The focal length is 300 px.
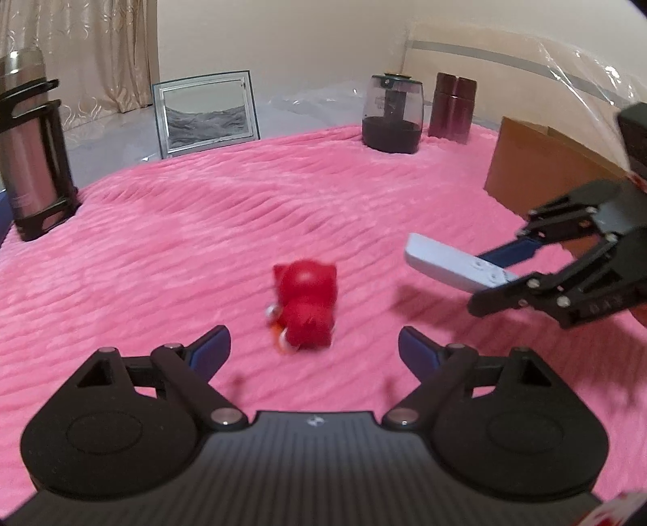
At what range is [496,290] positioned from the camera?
0.16m

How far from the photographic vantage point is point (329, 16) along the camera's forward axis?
3.340ft

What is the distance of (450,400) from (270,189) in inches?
12.80

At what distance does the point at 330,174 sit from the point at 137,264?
0.931 feet

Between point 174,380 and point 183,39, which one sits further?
point 183,39

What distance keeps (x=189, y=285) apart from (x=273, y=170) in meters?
0.24

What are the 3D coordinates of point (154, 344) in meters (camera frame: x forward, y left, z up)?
(0.192, 0.117, -0.064)

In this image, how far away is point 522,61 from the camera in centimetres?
82.8

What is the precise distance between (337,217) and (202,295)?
158 mm

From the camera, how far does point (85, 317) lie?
0.20 metres

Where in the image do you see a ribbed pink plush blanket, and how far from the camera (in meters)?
[283,202], 0.332 meters

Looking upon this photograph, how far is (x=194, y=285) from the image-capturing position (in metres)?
0.24

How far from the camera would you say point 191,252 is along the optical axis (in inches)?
10.89

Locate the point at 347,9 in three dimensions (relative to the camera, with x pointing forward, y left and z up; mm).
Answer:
(1029, -150, 1125)

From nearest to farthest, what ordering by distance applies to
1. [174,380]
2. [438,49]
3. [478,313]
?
1. [174,380]
2. [478,313]
3. [438,49]

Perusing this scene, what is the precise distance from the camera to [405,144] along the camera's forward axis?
536 millimetres

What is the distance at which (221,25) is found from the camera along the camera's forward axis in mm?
839

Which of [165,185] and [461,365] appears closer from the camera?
[461,365]
